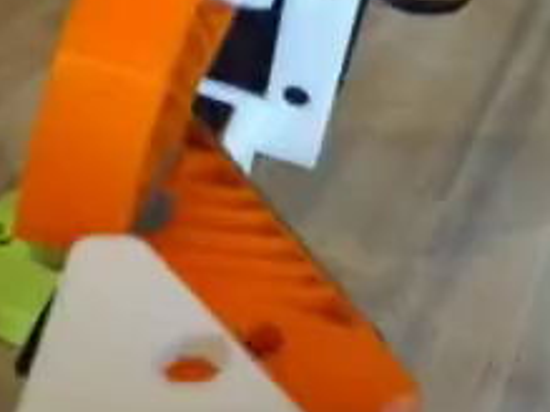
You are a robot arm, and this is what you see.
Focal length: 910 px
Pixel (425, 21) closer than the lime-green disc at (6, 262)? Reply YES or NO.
NO
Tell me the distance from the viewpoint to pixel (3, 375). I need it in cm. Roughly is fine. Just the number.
35
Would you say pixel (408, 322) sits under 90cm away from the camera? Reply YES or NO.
YES
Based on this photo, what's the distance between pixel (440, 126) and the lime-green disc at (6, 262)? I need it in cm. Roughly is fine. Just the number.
25
